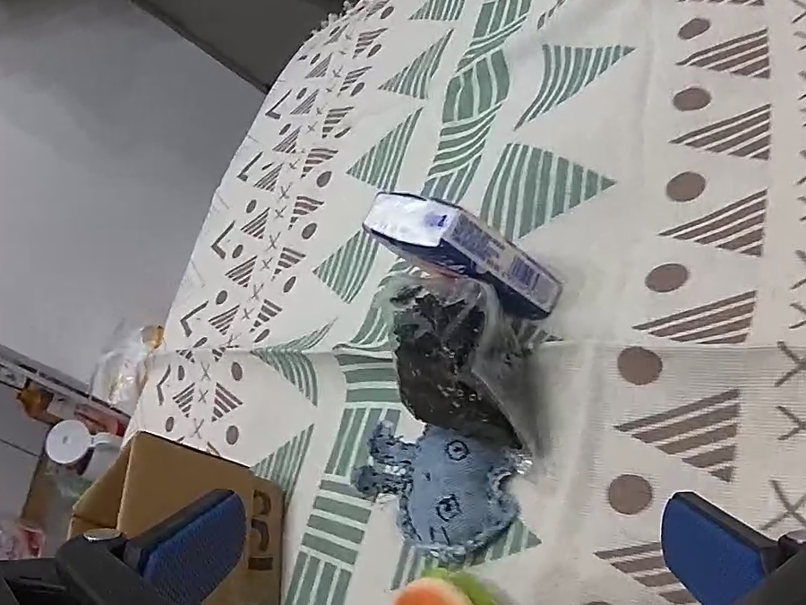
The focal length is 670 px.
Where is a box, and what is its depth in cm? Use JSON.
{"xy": [423, 229], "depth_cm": 23.5}
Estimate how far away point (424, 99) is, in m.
0.446
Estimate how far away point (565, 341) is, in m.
0.251
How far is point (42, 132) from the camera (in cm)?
126.8
